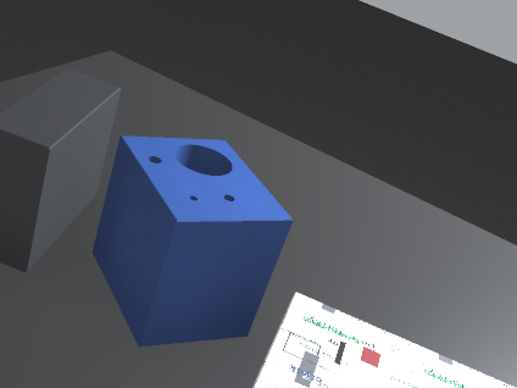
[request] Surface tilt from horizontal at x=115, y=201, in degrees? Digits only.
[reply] 90
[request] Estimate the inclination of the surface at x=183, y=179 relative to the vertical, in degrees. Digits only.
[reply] 90
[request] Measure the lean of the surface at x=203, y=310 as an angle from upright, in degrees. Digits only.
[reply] 0
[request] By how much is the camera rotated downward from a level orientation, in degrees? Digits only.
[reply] 27
